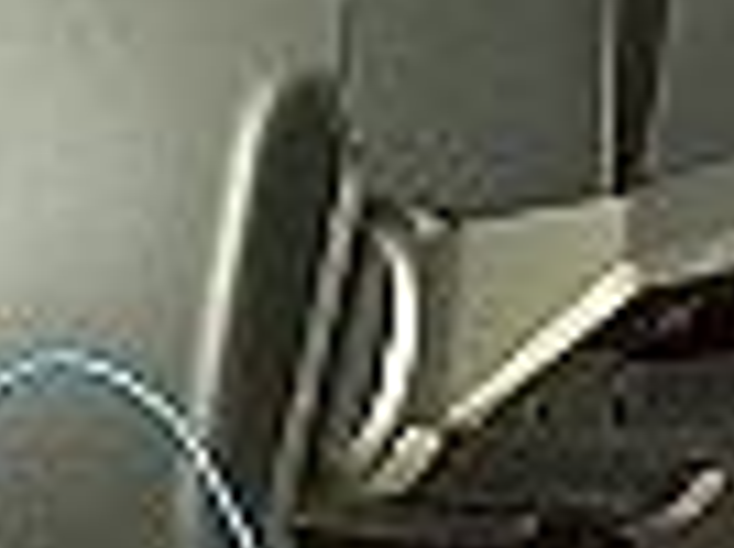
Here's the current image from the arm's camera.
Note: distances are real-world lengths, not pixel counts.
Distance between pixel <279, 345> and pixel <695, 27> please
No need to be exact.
The straight-line distance between pixel <279, 345> and pixel <695, 27> is 13 inches.
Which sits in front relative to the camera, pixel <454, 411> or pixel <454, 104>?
Of the two, pixel <454, 411> and pixel <454, 104>, the one nearest the camera is pixel <454, 411>.
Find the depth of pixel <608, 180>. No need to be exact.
The depth of pixel <608, 180> is 22 inches.
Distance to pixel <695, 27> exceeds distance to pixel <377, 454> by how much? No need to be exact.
From the viewpoint, pixel <695, 27> is farther than pixel <377, 454> by approximately 8 inches.
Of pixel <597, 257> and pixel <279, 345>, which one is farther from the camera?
From the camera's viewpoint, the farther of pixel <279, 345> and pixel <597, 257> is pixel <279, 345>.
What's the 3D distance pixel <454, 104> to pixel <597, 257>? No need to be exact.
The 3D distance between pixel <454, 104> and pixel <597, 257> comes to 9 inches.
